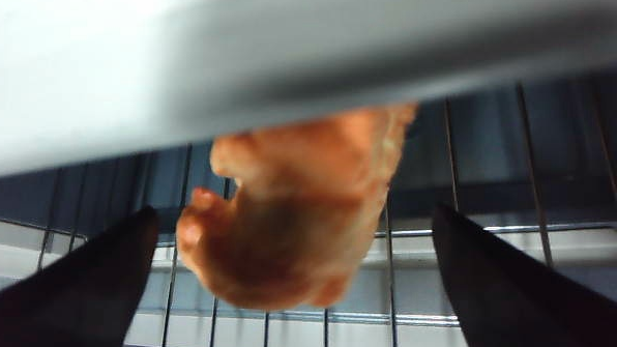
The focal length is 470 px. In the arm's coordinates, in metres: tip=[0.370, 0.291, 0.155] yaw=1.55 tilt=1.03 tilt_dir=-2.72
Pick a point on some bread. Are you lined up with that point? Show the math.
Bread: at (295, 213)
Going straight down, the gripper lands at: (297, 220)
Error right in the image ≈ -0.004 m
Error up in the image ≈ 0.004 m
Image right, in the arm's axes = (cos(yaw), sin(yaw)) = (cos(1.55), sin(1.55)) = (0.021, 1.000)
Image up, in the arm's axes = (-sin(yaw), cos(yaw)) = (-1.000, 0.021)
Move = error right × image right + error up × image up = -0.004 × (0.021, 1.000) + 0.004 × (-1.000, 0.021) = (-0.004, -0.004) m
New position = tip + move = (0.370, 0.291) + (-0.004, -0.004) = (0.366, 0.287) m
Length of the move = √((-0.004)² + (-0.004)²) = 0.006 m
Lined up (within 0.02 m)? 0.006 < 0.02, so yes
